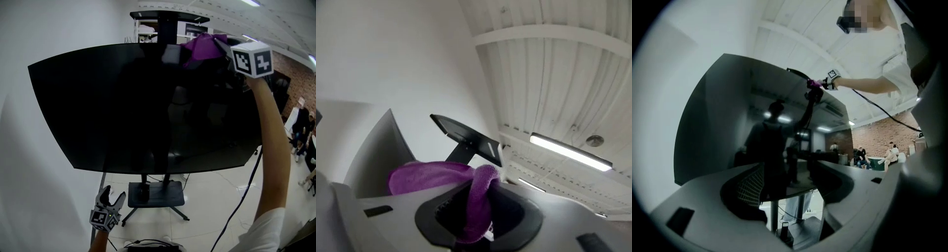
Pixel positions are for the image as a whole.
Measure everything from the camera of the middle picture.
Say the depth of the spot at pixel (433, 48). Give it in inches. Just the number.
27.6
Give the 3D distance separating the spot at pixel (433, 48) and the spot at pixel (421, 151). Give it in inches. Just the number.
38.5
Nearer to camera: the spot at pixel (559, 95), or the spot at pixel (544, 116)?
spot at pixel (559, 95)
